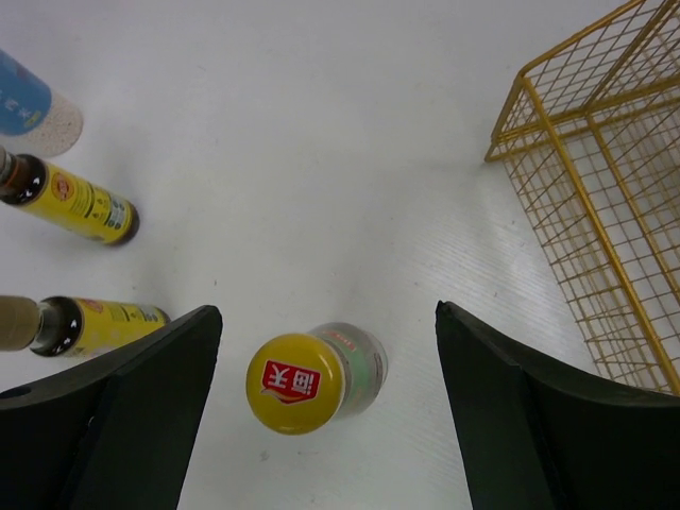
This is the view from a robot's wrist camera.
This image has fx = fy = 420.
The dark-liquid bottle at pixel (36, 186) is positioned to the gripper's left.
The remaining forward travel before the fingers are even with the dark-liquid bottle at pixel (36, 186) is 12.8 centimetres.
For the fingertips to be even with the basket at pixel (587, 133), the arm must advance 21.0 centimetres.
Centering the tool tip on the basket at pixel (587, 133) calls for a sideways translation of 20.4 centimetres right.
